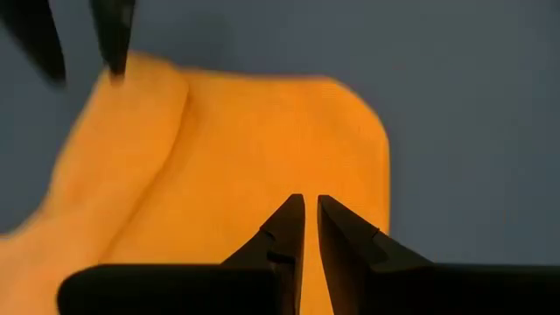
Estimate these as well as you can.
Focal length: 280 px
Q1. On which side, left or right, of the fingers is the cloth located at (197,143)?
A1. Looks like left.

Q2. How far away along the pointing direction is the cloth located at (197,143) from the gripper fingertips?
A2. Something like 12.8 cm.

